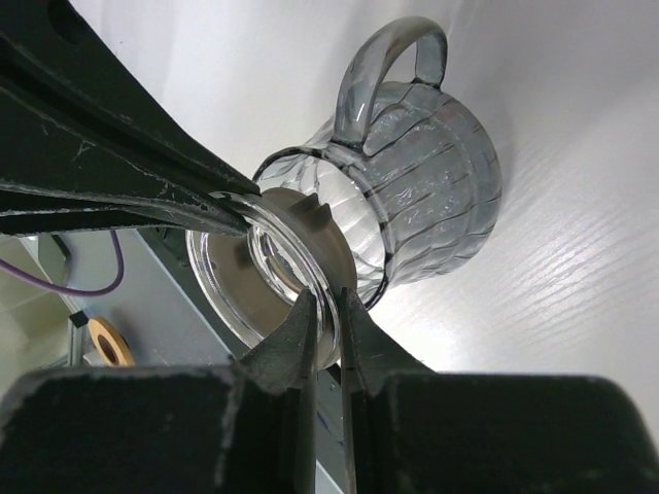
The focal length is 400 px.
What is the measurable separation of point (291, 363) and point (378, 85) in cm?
10.8

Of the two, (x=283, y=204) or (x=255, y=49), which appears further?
(x=255, y=49)

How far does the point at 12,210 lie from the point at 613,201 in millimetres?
222

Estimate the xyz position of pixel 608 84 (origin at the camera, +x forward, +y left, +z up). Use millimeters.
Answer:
(163, -112, 67)

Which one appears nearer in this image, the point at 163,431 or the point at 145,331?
the point at 163,431

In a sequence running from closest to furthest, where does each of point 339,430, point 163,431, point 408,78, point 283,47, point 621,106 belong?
point 163,431 → point 621,106 → point 408,78 → point 283,47 → point 339,430

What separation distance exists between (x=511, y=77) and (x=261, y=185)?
0.124 metres

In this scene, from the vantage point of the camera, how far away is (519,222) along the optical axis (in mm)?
206

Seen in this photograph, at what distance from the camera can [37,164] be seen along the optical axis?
8.1cm

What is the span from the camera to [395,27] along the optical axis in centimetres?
14.9

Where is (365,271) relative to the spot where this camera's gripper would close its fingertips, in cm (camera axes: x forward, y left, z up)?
(1.1, -1.3, 0.8)

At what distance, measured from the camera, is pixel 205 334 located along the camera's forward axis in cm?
47.7

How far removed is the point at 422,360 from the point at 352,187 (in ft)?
0.569

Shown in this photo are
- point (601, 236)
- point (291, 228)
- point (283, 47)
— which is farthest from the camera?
point (283, 47)

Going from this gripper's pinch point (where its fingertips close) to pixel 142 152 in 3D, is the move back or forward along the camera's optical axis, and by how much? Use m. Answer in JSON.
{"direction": "back", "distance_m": 0.045}

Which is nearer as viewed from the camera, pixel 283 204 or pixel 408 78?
pixel 283 204

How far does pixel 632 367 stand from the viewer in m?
0.199

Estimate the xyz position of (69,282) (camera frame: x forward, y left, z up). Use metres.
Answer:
(0.750, 0.498, -0.062)

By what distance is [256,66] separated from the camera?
0.897 ft

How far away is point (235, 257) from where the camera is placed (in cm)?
17.0

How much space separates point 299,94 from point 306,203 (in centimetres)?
14.3

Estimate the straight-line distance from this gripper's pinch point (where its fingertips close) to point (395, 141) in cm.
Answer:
7.2

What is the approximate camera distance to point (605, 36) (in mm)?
158

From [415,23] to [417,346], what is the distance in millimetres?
203

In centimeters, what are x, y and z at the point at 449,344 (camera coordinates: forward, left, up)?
(26.5, -7.6, -6.3)

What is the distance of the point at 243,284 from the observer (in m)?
0.170

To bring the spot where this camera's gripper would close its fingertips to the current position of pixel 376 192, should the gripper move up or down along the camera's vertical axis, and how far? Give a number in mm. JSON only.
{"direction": "up", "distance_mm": 38}
